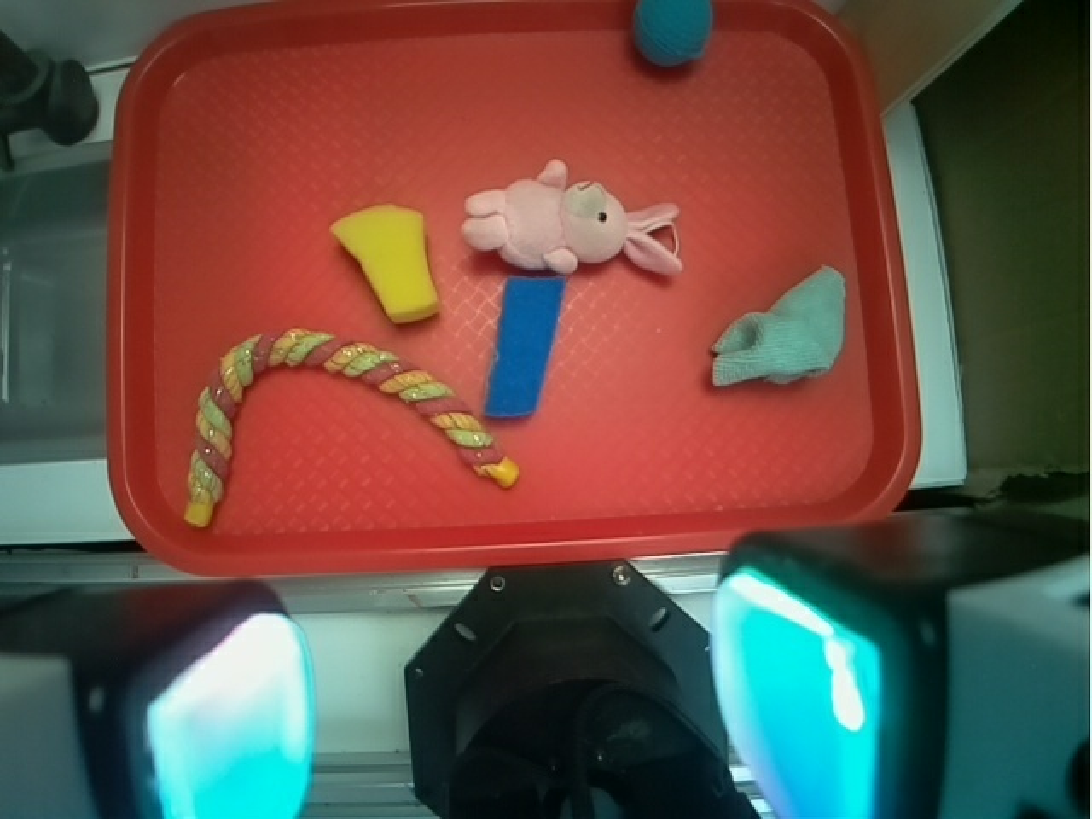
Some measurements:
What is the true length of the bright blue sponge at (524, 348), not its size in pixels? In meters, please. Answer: 0.073
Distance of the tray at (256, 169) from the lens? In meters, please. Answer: 0.297
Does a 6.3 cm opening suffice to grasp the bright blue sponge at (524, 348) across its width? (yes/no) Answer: Yes.
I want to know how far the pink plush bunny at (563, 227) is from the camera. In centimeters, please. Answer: 27.7
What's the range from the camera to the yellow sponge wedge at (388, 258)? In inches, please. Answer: 11.0
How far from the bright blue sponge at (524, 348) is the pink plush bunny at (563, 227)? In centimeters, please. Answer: 6.3
